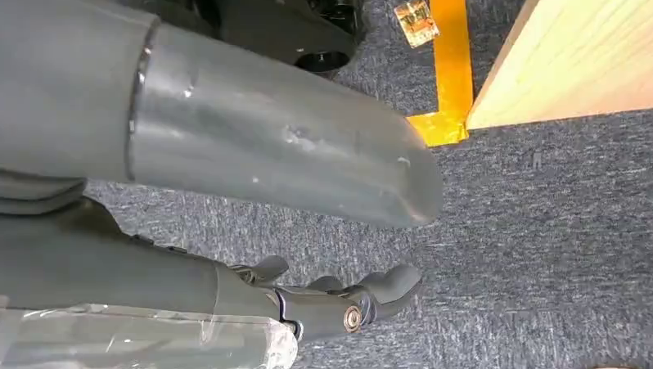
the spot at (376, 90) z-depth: 26in
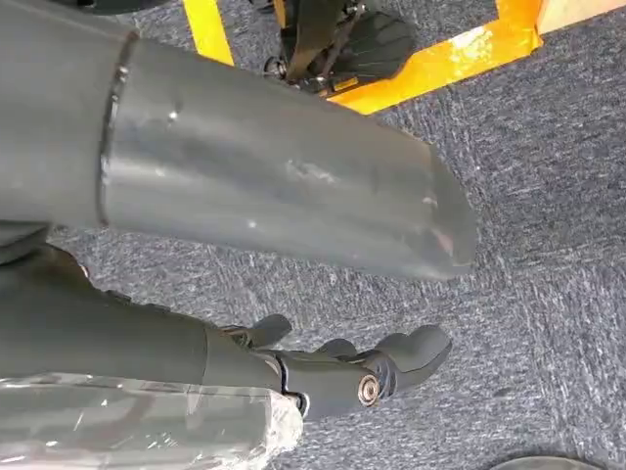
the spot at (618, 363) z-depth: 22in
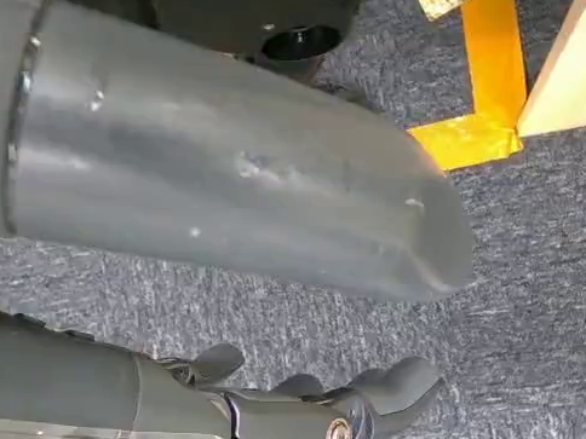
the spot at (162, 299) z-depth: 29in
